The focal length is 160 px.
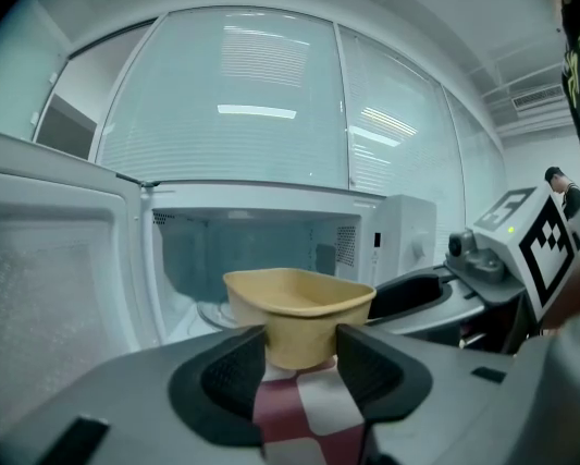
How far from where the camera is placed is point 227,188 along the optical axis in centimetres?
18.9

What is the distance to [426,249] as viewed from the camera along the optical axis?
206mm

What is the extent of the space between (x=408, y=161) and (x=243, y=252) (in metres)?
0.945

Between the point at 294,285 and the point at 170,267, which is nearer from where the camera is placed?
the point at 294,285

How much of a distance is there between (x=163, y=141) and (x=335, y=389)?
2.811ft

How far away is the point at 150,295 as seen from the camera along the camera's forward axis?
163mm

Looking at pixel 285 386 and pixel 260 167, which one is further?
pixel 260 167

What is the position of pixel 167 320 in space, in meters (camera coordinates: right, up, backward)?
(-0.175, -0.120, -0.182)

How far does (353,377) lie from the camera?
0.064 meters

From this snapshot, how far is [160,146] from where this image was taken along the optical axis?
20.03 inches

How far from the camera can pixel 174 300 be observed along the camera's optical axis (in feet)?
0.751

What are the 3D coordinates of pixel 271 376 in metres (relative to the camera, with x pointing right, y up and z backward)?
(-0.028, -0.197, -0.178)

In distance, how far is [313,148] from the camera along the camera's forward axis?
624 millimetres

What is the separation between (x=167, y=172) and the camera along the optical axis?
51.7 centimetres

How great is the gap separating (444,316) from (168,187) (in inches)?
11.29

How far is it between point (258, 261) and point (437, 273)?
42.4cm

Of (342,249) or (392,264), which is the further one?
(342,249)

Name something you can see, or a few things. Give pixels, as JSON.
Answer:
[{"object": "container", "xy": [297, 301]}]
